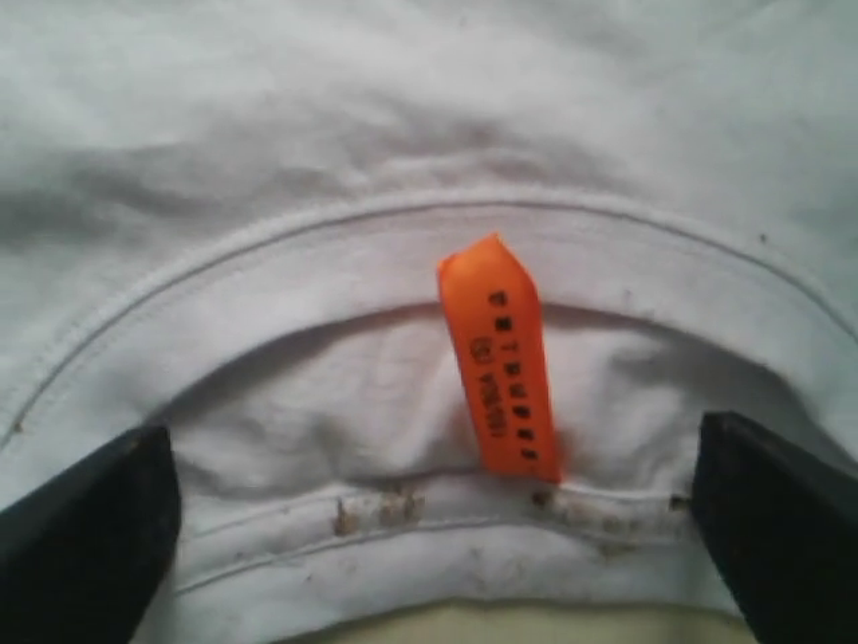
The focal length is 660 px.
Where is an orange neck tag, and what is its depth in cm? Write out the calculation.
Pixel: (503, 364)
Endpoints: (461, 375), (544, 353)
Span in pixels = √((544 - 461)² + (375 - 353)²) = 86 px
Real span ≈ 1.4 cm
Distance from the camera = focal length × real span / span in pixels = 660 × 1.4 / 86 = 10.7 cm
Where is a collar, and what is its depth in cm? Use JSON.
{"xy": [404, 510], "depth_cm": 12.4}
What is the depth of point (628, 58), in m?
0.116
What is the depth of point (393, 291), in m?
0.118
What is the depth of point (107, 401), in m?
0.118
